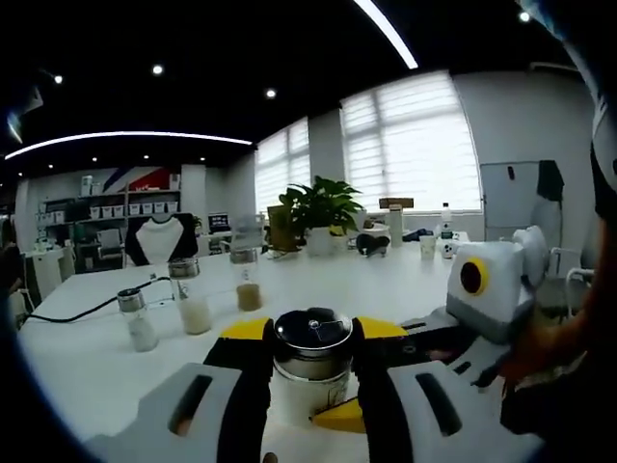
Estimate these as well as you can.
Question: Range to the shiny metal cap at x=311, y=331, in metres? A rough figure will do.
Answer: 0.10 metres.

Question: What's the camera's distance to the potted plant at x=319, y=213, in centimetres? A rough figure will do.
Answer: 89 centimetres.

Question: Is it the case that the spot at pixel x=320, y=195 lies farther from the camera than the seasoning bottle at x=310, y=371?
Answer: Yes.

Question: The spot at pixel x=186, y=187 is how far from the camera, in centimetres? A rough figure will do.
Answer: 416 centimetres.

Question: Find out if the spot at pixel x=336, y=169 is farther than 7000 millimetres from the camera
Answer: No.

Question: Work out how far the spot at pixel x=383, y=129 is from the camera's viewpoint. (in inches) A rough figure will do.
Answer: 87 inches.

